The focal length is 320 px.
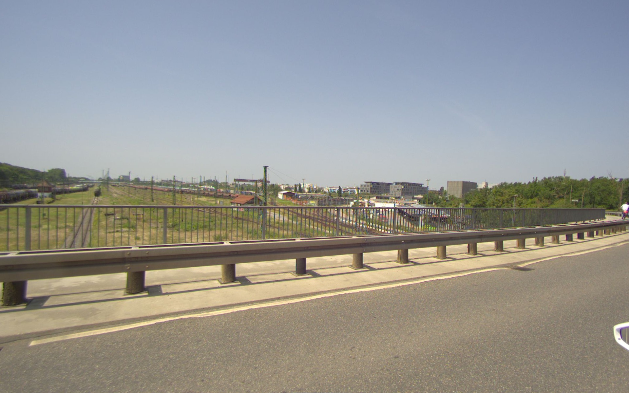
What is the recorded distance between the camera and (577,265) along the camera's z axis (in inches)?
311

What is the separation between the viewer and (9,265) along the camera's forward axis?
35.4 meters

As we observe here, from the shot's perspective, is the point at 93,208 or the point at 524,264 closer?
the point at 93,208

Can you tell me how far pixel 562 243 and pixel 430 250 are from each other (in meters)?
6.12

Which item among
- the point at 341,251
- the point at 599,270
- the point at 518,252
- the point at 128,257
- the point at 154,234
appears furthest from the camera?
the point at 154,234

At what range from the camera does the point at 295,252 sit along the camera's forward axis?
216 inches

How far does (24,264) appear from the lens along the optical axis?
119ft

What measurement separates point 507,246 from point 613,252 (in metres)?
3.70

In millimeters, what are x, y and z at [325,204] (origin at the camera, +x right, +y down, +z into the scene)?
(254, 157, 9320)

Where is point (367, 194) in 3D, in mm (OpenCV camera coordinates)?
(9512, -809, 61281)

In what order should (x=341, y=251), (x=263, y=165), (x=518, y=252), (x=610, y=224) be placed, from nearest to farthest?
(x=341, y=251) → (x=518, y=252) → (x=610, y=224) → (x=263, y=165)

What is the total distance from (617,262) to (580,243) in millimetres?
3609

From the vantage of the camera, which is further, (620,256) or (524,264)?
(620,256)

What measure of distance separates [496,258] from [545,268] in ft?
3.37

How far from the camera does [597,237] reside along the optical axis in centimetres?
1323

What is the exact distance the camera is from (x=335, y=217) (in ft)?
31.4

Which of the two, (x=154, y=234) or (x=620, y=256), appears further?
(x=154, y=234)

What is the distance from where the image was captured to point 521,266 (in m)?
7.84

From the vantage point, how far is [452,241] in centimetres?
786

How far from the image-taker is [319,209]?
933 centimetres

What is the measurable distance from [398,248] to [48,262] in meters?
46.1

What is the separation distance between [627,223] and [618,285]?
19891 millimetres

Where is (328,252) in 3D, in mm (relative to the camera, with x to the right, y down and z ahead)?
(213, 951, 5893)
